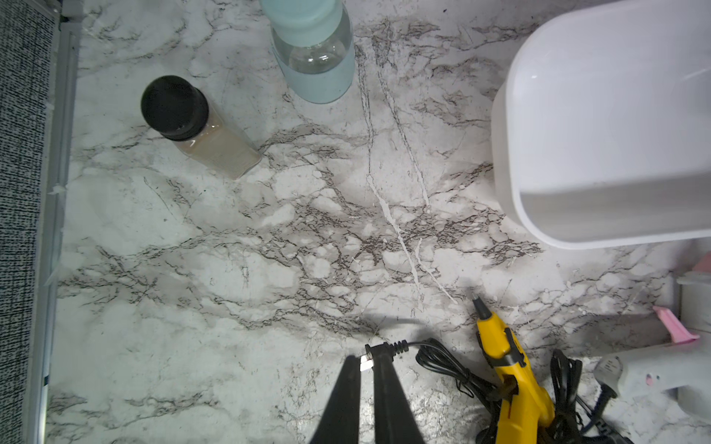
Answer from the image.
Q: Kindly provide the distance between the spot at (168,334) and the spot at (522,277). In m, please. Answer in JSON.
A: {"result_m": 0.393}
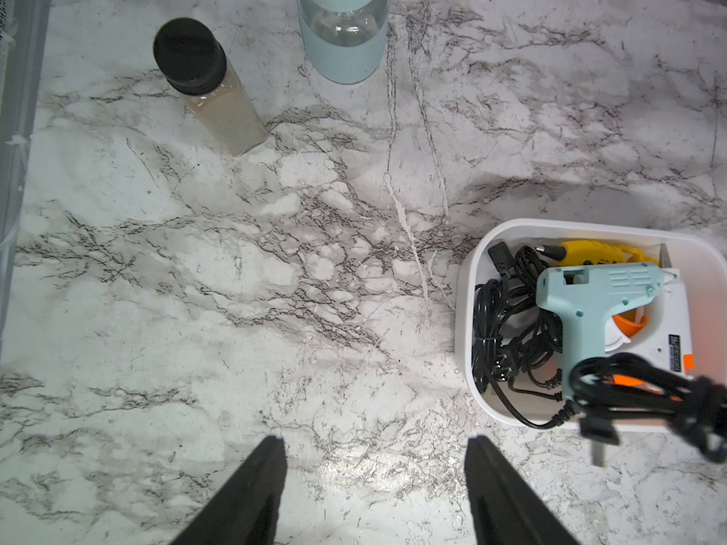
Q: Kindly provide the distance between the spot at (669,303) and the spot at (178,403). In m, please. Answer in JSON.
A: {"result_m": 0.452}
